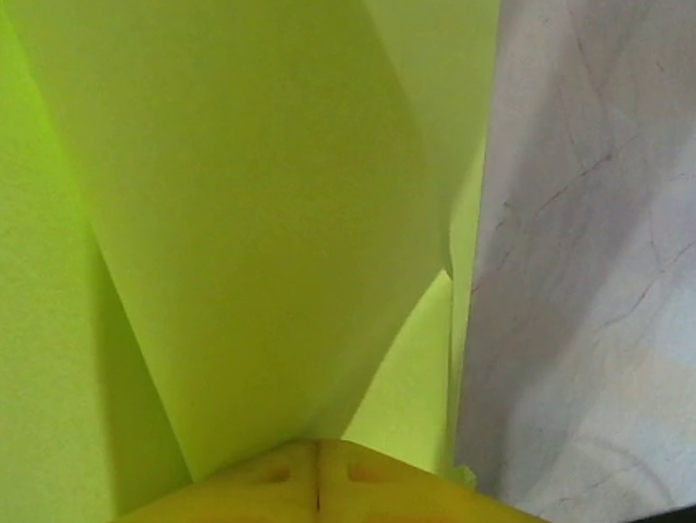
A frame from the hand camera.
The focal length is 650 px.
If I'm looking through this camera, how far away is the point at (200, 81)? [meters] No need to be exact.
Around 0.06 meters.
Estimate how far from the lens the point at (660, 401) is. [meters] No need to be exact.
0.21 meters, roughly.
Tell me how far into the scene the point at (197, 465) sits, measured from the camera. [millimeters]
That's 80 millimeters.
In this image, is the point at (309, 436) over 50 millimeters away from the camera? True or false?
True.
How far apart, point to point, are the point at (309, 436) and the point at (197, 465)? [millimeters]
Close to 18 millimeters.
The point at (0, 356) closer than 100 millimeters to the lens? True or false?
True.
